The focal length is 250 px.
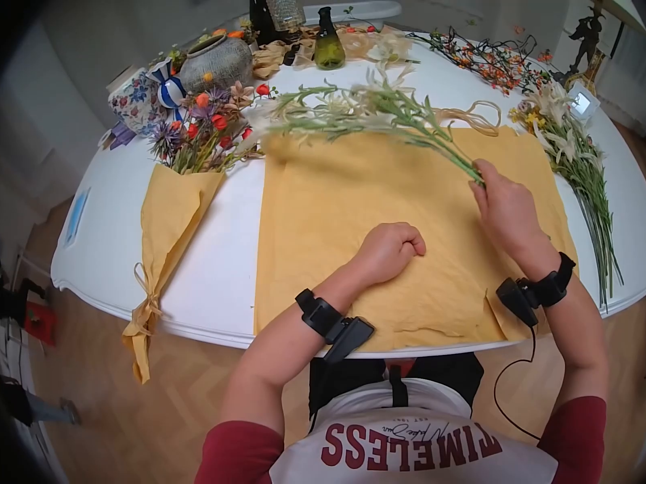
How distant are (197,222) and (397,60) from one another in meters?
0.670

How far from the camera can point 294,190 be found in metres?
0.409

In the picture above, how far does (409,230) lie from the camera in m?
0.306

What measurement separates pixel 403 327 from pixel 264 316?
0.195 m

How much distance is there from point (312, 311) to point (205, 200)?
28.0cm

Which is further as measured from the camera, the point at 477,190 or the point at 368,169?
the point at 368,169

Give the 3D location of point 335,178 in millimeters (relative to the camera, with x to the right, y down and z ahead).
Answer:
(21, -108, 415)

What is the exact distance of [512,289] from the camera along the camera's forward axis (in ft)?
0.720

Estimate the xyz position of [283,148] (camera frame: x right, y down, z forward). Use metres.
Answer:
(-0.078, -0.176, 0.444)

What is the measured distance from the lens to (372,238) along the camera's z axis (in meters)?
0.318

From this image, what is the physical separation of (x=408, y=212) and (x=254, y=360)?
0.301m

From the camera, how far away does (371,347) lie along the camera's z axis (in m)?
0.303

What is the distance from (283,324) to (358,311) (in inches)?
4.14

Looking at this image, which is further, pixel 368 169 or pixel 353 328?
pixel 368 169

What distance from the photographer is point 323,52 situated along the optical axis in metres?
0.570

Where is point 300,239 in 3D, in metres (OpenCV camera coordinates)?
(-0.033, -0.004, 0.365)

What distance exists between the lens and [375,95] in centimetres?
33.5

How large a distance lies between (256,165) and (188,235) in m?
0.193

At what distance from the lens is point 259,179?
45.1cm

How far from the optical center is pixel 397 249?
0.293 meters
